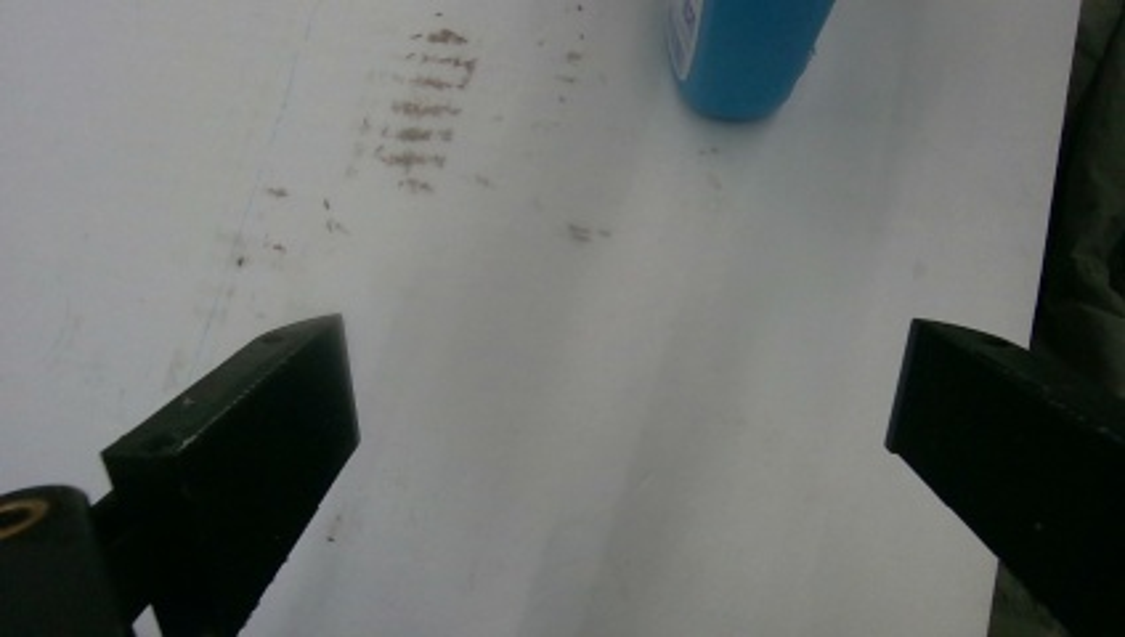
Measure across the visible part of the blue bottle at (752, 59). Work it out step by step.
True span ≈ 4.8 cm
Endpoints: (672, 59), (807, 59)
Apparent span = 807 - 672 = 135 px
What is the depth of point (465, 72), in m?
0.236
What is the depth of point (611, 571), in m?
0.195
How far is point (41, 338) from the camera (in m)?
0.232
